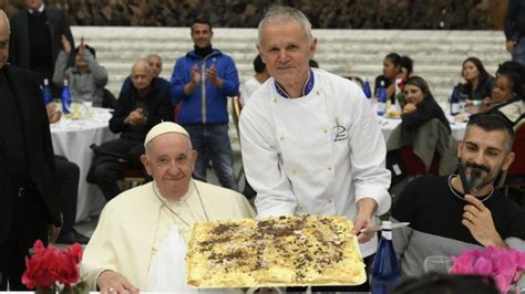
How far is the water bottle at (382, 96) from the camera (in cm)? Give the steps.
Endpoints: (382, 80), (382, 116)
Physical span ≈ 30.9 cm
Span in the image = 116 - 80 = 36 px
Focal length ≈ 840 px
Distance from the camera = focal length × physical span / span in the image = 840 × 30.9 / 36 = 721.0 cm
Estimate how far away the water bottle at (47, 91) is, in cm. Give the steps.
Endpoints: (44, 78), (49, 104)
Physical span ≈ 22.6 cm
Span in the image = √((49 - 44)² + (104 - 78)²) = 26 px
Distance from the camera = focal length × physical span / span in the image = 840 × 22.6 / 26 = 730.2 cm
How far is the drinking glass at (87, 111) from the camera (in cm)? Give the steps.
Endpoints: (86, 101), (87, 118)
Physical span ≈ 14.8 cm
Span in the image = √((87 - 86)² + (118 - 101)²) = 17 px
Distance from the camera = focal length × physical span / span in the image = 840 × 14.8 / 17 = 731.3 cm
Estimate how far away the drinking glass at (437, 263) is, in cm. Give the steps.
Endpoints: (423, 264), (451, 263)
Physical span ≈ 7.7 cm
Span in the image = √((451 - 423)² + (264 - 263)²) = 28 px
Distance from the camera = focal length × physical span / span in the image = 840 × 7.7 / 28 = 231.0 cm
